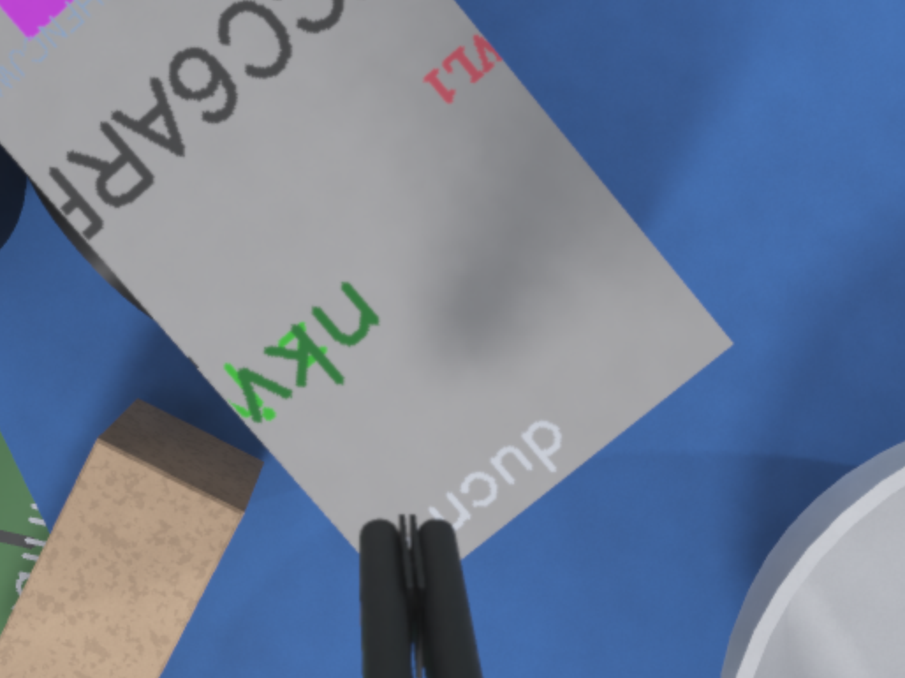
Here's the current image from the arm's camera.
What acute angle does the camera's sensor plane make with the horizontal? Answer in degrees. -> approximately 10°
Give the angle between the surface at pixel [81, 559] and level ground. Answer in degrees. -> approximately 0°
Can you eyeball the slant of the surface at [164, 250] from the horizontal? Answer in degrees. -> approximately 0°
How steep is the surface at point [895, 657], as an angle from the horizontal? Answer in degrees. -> approximately 0°
